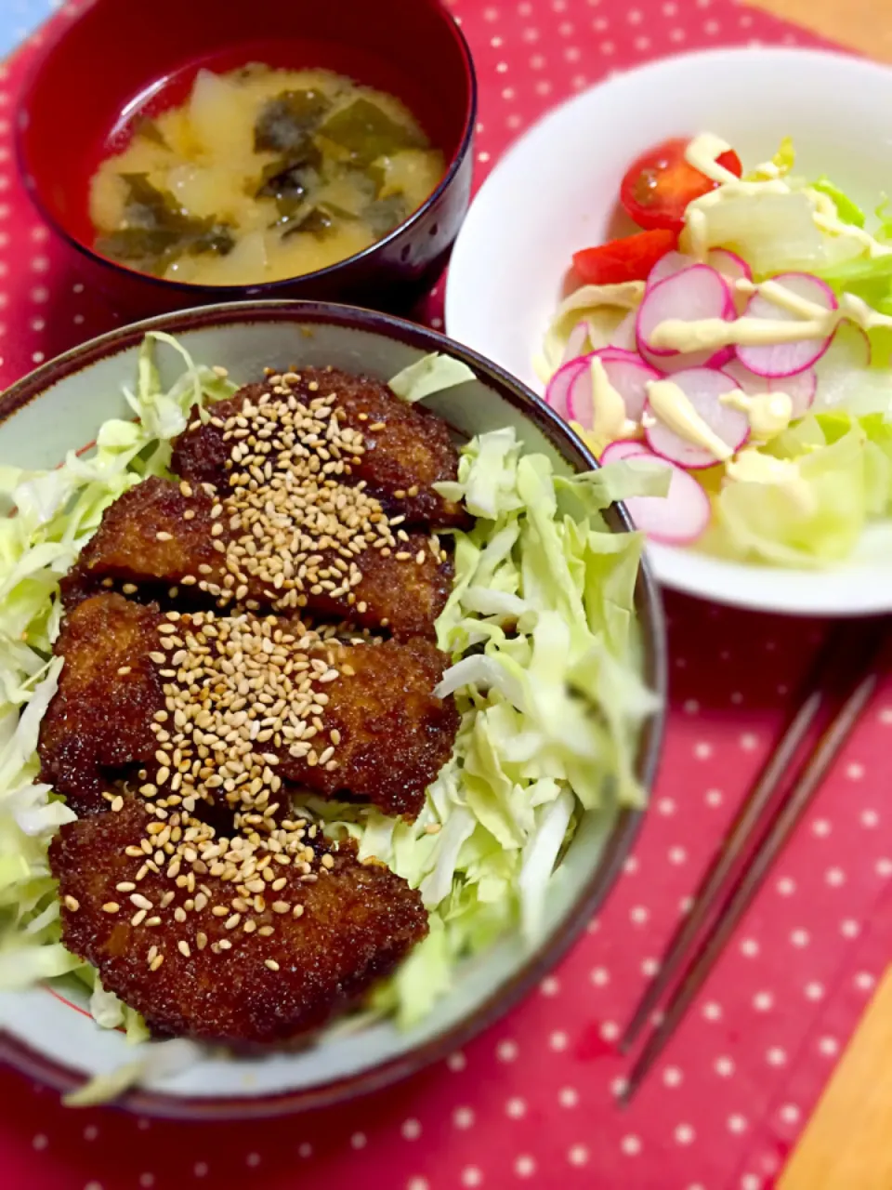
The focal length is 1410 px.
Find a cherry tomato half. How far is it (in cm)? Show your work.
Pixel: (667, 185)
Edges: (623, 206), (735, 152)
Size in the image = sqrt((735 - 623)^2 + (206 - 152)^2) = 124 px
Physical size ≈ 3.3 cm
Distance from the camera = focal length * physical size / size in the image = 1410 * 3.3 / 124 = 37.5 cm
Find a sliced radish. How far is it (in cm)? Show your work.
Pixel: (776, 313)
Edges: (766, 375), (811, 276)
Size in the image = sqrt((811 - 766)^2 + (375 - 276)^2) = 109 px
Physical size ≈ 2.8 cm
Distance from the camera = focal length * physical size / size in the image = 1410 * 2.8 / 109 = 36.2 cm
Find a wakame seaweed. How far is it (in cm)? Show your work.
Pixel: (161, 230)
Edges: (100, 237), (234, 243)
Size in the image = sqrt((234 - 100)^2 + (243 - 237)^2) = 134 px
Physical size ≈ 3.5 cm
Distance from the camera = focal length * physical size / size in the image = 1410 * 3.5 / 134 = 36.8 cm
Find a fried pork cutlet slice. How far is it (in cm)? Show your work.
Pixel: (238, 712)
Edges: (52, 701), (455, 726)
Size in the image = sqrt((455 - 52)^2 + (726 - 701)^2) = 404 px
Physical size ≈ 8.8 cm
Distance from the camera = focal length * physical size / size in the image = 1410 * 8.8 / 404 = 30.7 cm
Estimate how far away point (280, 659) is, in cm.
30.8
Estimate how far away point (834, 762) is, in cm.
33.0
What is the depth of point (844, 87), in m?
0.372
